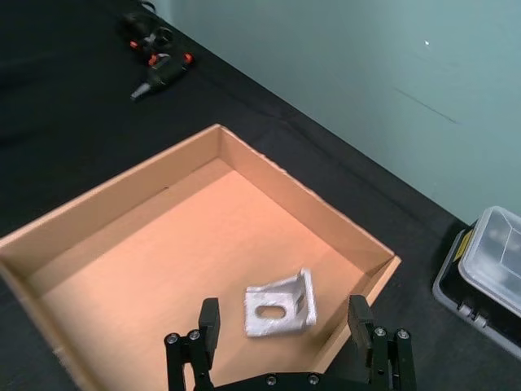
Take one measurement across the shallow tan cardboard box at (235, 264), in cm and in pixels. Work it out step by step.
Actual size ~ 20.8 cm
Endpoints: (60, 360), (336, 210)
Size in the image = sqrt((336 - 60)**2 + (360 - 210)**2) = 314 px
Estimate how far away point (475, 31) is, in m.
0.452
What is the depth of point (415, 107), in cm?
56.2
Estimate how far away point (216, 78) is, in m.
0.423
